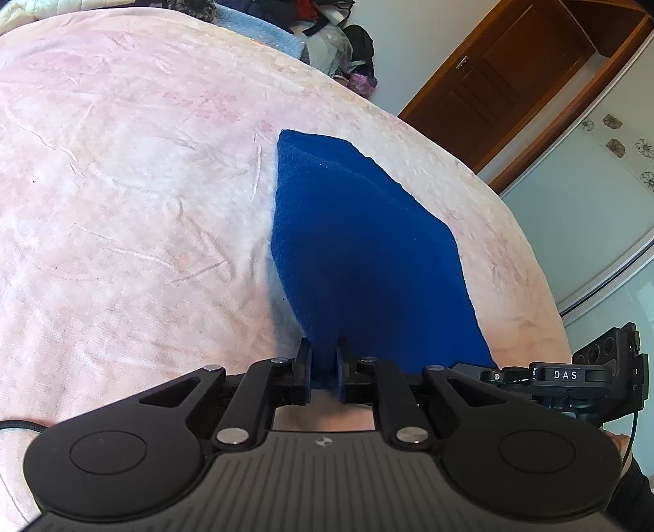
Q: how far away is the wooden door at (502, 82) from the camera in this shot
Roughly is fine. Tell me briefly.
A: Depth: 176 cm.
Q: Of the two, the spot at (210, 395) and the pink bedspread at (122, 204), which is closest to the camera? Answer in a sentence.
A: It's the spot at (210, 395).
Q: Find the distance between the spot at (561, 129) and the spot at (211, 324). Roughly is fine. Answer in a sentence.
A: I get 169 cm.
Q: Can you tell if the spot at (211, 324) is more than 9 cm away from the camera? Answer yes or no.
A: Yes.
